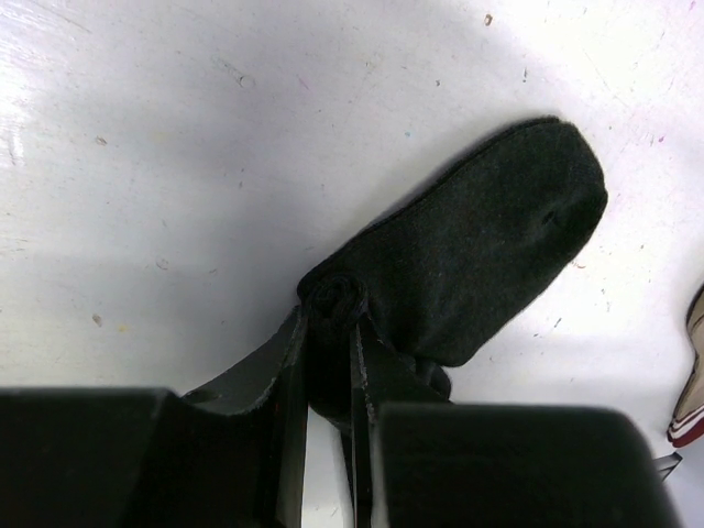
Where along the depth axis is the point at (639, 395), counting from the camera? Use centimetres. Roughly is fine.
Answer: The point at (639, 395) sits about 37 centimetres away.
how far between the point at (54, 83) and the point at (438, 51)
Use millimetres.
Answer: I'd say 98 millimetres.
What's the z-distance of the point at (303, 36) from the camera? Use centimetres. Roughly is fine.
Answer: I'd say 11 centimetres.
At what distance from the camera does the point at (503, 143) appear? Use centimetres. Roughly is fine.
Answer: It's roughly 15 centimetres from the lens.
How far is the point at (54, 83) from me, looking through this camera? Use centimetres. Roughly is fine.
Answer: 9 centimetres or so.
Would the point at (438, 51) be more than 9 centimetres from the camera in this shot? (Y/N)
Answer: Y
